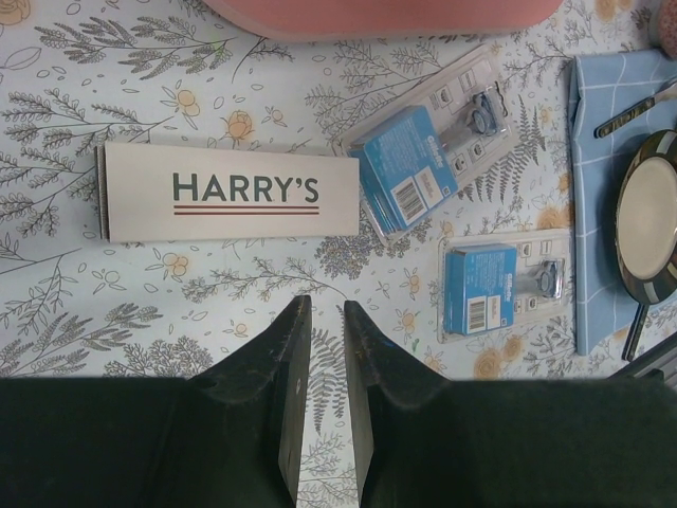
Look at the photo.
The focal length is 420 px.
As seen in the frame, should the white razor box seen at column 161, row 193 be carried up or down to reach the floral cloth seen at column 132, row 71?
up
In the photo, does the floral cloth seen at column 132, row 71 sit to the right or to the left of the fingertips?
left
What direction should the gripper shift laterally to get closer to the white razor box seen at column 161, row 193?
left
